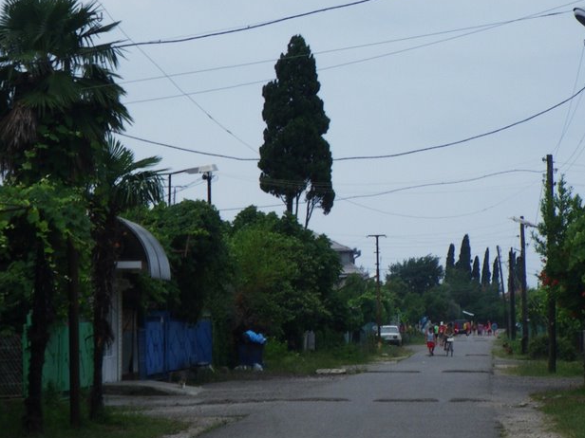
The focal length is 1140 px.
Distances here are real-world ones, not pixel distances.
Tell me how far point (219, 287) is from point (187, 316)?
5.21ft

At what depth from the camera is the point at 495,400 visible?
90.9 ft

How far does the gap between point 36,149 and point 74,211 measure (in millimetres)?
1950

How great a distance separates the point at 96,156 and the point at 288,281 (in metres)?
30.1

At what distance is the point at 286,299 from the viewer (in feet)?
162

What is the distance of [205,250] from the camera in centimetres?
3732

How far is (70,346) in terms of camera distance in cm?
2041

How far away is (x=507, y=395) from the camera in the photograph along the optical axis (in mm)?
29697

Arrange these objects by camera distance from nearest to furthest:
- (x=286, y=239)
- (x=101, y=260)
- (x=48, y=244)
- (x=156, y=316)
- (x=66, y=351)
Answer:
1. (x=48, y=244)
2. (x=101, y=260)
3. (x=66, y=351)
4. (x=156, y=316)
5. (x=286, y=239)

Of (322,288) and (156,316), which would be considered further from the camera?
(322,288)

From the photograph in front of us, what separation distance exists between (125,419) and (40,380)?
3229 millimetres

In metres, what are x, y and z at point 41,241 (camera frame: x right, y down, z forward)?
(-3.88, 0.34, 17.99)

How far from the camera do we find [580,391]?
3004 cm

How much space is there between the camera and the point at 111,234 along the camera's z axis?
21421 millimetres

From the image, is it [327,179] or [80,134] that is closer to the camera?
[80,134]

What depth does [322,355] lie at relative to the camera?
180 ft

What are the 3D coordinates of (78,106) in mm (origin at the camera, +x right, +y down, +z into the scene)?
(-3507, -1850, 18944)

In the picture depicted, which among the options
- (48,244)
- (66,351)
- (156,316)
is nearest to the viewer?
(48,244)

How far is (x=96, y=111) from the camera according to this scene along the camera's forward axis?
1913 centimetres

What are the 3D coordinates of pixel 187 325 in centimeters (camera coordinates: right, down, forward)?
(-354, 361, 3923)

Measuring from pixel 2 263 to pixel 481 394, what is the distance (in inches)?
520

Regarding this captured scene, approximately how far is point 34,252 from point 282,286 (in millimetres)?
29510

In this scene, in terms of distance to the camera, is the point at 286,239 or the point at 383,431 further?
the point at 286,239
